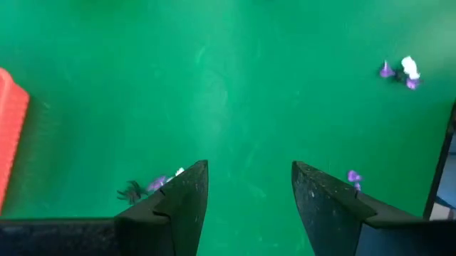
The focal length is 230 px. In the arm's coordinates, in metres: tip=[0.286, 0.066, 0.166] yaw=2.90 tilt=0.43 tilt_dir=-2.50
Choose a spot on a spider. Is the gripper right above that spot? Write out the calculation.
Spider: pixel (132, 194)
Where the gripper would land: (199, 144)
Error right in the picture ≈ -0.074 m
Error up in the picture ≈ -0.053 m
Picture right, in the arm's axes = (cos(yaw), sin(yaw)) = (cos(2.90), sin(2.90)) = (-0.971, 0.239)
Picture up, in the arm's axes = (-sin(yaw), cos(yaw)) = (-0.239, -0.971)
Move = error right × picture right + error up × picture up = -0.074 × (-0.971, 0.239) + (-0.053) × (-0.239, -0.971) = (0.085, 0.034) m
New position = tip + move = (0.286, 0.066) + (0.085, 0.034) = (0.371, 0.100) m
Length of the move = √(0.085² + 0.034²) = 0.092 m
Lined up (within 0.02 m)? 0.092 ≥ 0.02, so no
